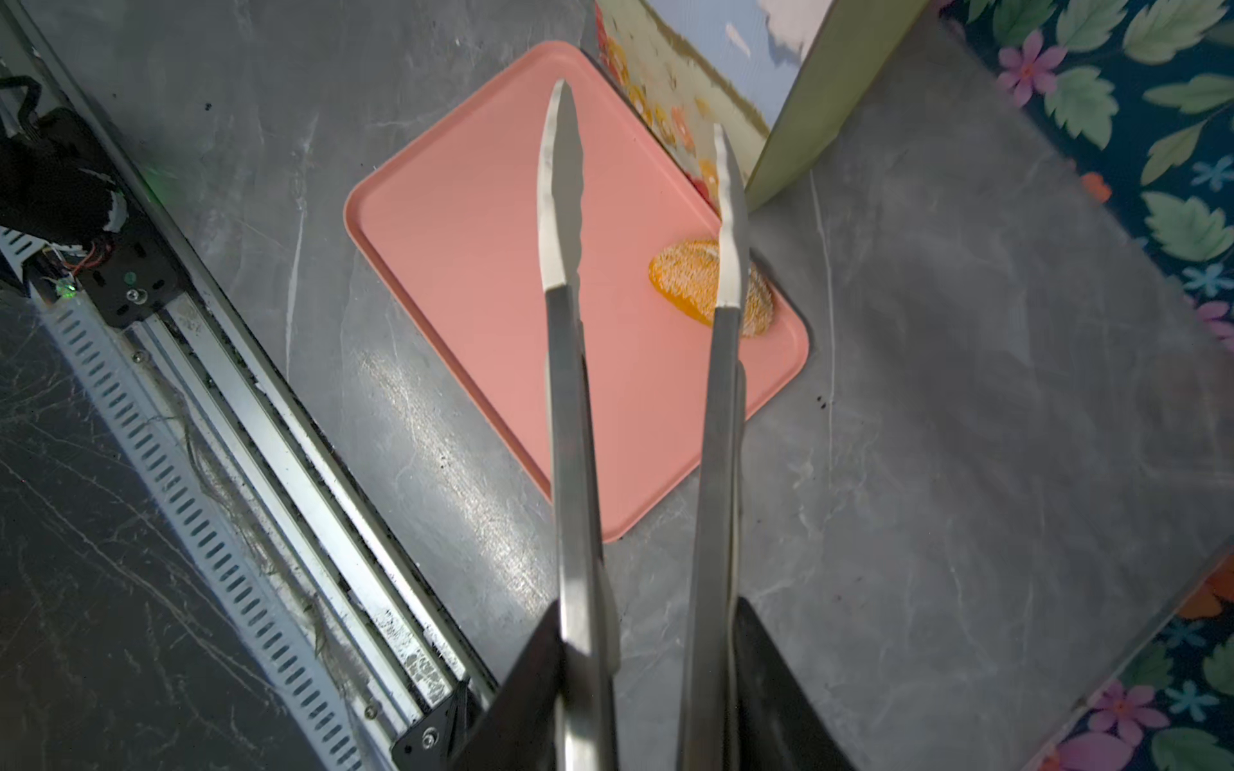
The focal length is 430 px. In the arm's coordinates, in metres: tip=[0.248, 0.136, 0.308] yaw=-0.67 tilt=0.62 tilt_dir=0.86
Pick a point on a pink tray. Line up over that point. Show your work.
Pink tray: pixel (468, 267)
Spot straight below the gripper: (630, 486)
Gap right in the picture ≈ -0.153 m
Gap up in the picture ≈ 0.188 m
Picture right, in the arm's axes = (cos(yaw), sin(yaw)) = (cos(-0.67), sin(-0.67)) = (0.784, -0.621)
Picture up, in the arm's axes = (-sin(yaw), cos(yaw)) = (0.621, 0.784)
Move = gap right × picture right + gap up × picture up = -0.153 × (0.784, -0.621) + 0.188 × (0.621, 0.784) = (-0.003, 0.242) m
Target = tip + move = (0.248, 0.136) + (-0.003, 0.242) = (0.245, 0.378) m
Distance to move = √((-0.003)² + 0.242²) = 0.242 m
Lined up to begin with (within 0.02 m)? 0.242 ≥ 0.02, so no
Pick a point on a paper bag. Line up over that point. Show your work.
Paper bag: pixel (673, 87)
Spot straight below the gripper: (630, 486)
Gap right in the picture ≈ 0.031 m
Gap up in the picture ≈ 0.293 m
Picture right, in the arm's axes = (cos(yaw), sin(yaw)) = (cos(-0.67), sin(-0.67)) = (0.784, -0.621)
Picture up, in the arm's axes = (-sin(yaw), cos(yaw)) = (0.621, 0.784)
Move = gap right × picture right + gap up × picture up = 0.031 × (0.784, -0.621) + 0.293 × (0.621, 0.784) = (0.206, 0.210) m
Target = tip + move = (0.248, 0.136) + (0.206, 0.210) = (0.454, 0.346) m
Distance to move = √(0.206² + 0.210²) = 0.294 m
Lined up to begin with (within 0.02 m)? 0.294 ≥ 0.02, so no
